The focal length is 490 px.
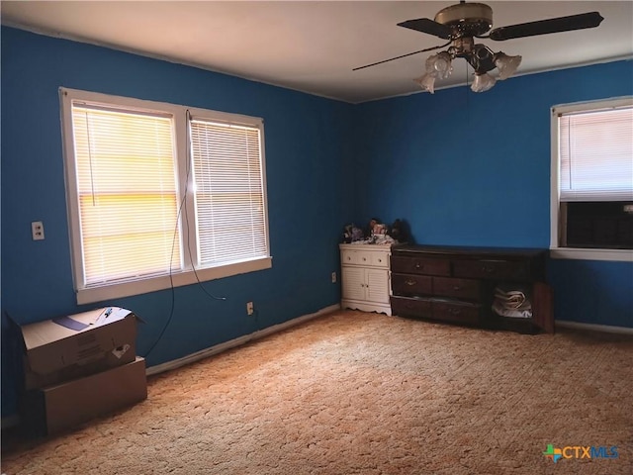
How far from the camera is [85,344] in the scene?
9.33ft

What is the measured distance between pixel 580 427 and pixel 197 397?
2292 mm

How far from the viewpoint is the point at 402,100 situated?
5426 millimetres

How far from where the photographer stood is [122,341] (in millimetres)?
3041

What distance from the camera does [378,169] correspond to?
223 inches

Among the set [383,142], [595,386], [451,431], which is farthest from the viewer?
[383,142]

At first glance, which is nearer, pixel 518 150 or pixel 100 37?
pixel 100 37

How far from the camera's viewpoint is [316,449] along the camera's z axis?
8.28ft

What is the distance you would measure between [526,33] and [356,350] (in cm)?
265

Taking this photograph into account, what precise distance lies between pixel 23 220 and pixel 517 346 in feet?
12.2

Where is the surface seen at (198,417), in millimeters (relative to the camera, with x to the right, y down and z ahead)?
(-712, 1081, 2938)

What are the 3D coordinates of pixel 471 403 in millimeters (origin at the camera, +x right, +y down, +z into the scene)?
(949, 1015, 2990)

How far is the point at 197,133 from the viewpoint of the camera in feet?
13.1

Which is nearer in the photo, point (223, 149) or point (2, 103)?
point (2, 103)

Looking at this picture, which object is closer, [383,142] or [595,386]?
[595,386]

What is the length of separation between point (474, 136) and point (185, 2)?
3261 mm

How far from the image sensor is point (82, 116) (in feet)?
10.7

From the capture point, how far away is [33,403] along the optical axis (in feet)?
9.16

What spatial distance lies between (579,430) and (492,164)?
114 inches

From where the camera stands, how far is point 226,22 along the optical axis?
9.85 ft

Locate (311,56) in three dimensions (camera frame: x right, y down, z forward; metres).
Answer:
(-0.04, -1.41, 3.80)

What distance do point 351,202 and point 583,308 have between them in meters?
2.65

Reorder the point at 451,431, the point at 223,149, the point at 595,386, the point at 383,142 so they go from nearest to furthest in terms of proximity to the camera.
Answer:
the point at 451,431 < the point at 595,386 < the point at 223,149 < the point at 383,142
